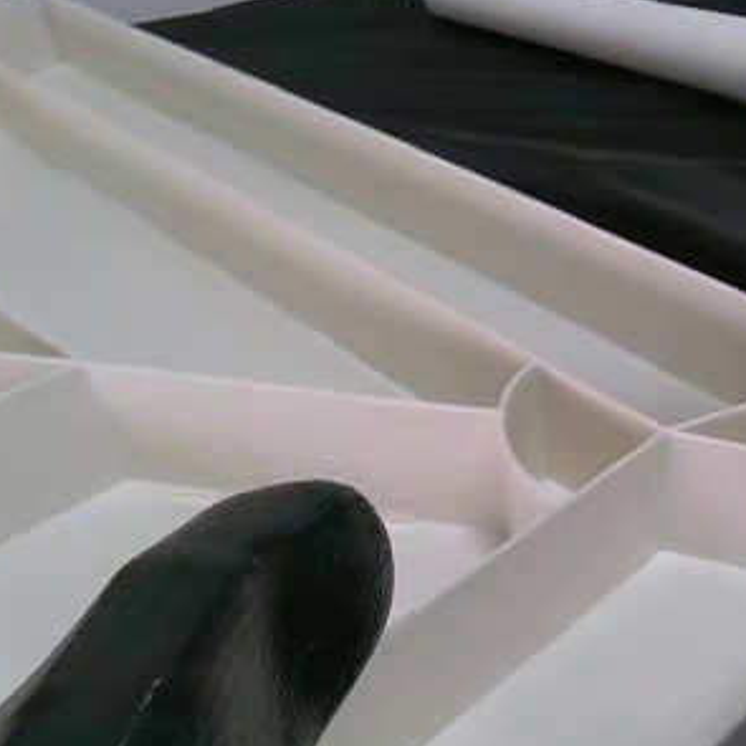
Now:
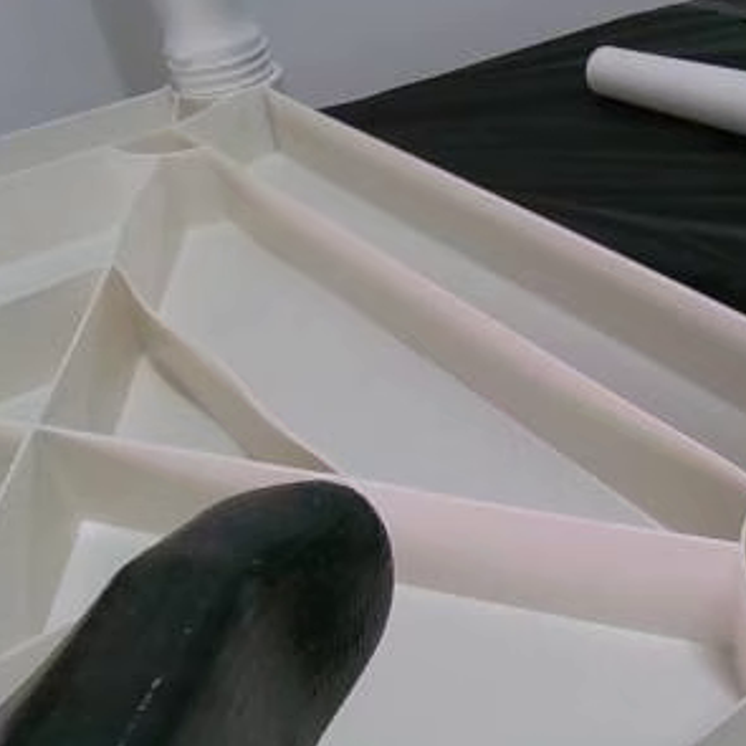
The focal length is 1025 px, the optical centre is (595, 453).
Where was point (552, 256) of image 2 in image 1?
[346, 162]
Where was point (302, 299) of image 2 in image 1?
[70, 211]
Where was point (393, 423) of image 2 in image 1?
[147, 336]
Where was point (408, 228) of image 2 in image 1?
[200, 139]
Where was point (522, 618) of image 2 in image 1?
hidden
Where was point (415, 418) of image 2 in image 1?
[174, 331]
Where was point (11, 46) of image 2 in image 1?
out of view
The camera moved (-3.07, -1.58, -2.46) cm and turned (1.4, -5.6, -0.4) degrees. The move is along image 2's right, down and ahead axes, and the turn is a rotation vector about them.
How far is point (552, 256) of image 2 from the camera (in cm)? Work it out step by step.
Same point in image 1: (346, 162)
Lens distortion: small
Corrected for the turn = (346, 162) rotated by (-1.4, 5.6, 0.4) degrees = (453, 193)
Shift in x = 453 - 552 = -99 px
Pixels from centre = 453 - 595 = -142 px
Depth = (focal length · move right - pixels from centre · move ahead) / shift = (1025 · (-3.07) - (-142) · (-2.46)) / (-99) = (-3146.75 - 349.32) / (-99) = -3496.07 / (-99) = 35.3 cm
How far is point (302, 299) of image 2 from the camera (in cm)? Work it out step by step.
Same point in image 1: (70, 211)
Lens distortion: too large to triangulate
Estimated depth ≈ 37.0 cm
